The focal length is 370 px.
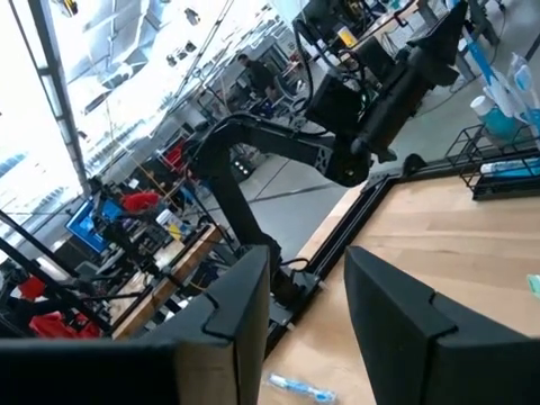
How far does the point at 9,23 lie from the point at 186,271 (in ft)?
8.919

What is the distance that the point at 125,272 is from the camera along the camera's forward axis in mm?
3072

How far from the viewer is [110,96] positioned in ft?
16.556

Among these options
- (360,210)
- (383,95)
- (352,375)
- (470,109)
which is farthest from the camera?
(470,109)

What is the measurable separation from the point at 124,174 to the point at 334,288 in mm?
4916

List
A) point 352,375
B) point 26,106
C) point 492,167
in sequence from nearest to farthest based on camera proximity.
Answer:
point 352,375, point 492,167, point 26,106

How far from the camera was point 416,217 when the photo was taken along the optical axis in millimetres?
708

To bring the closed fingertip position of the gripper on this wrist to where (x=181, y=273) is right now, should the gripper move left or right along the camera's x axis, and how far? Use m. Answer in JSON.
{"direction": "left", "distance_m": 0.471}

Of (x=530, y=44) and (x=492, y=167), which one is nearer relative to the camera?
(x=492, y=167)

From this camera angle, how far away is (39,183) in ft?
15.493

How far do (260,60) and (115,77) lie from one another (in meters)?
2.005

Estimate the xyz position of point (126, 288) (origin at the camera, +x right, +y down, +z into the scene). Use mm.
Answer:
(-912, 547, 2337)

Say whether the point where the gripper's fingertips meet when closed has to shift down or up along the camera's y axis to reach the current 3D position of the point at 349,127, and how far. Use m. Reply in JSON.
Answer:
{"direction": "up", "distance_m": 0.124}

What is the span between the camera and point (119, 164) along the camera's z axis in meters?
5.098

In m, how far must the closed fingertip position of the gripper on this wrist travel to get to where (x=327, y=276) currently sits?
0.703

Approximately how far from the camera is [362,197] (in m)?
0.891

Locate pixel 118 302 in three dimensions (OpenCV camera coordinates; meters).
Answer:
(-0.930, 0.612, 2.259)

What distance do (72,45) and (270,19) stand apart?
8.386ft

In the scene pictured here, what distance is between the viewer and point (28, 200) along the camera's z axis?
467.9 cm

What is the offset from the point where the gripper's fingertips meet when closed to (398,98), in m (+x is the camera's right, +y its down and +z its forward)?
(0.158, -0.155, 0.367)

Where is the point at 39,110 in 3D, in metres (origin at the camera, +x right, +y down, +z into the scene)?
(-2.582, -1.032, 4.108)

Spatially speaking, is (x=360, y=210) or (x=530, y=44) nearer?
(x=360, y=210)

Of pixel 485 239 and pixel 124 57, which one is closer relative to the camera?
pixel 485 239

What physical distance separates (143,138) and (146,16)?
5.387 feet

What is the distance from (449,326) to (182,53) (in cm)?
564.2

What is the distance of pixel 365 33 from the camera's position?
3.597 meters

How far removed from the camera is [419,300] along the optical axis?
2.75 inches
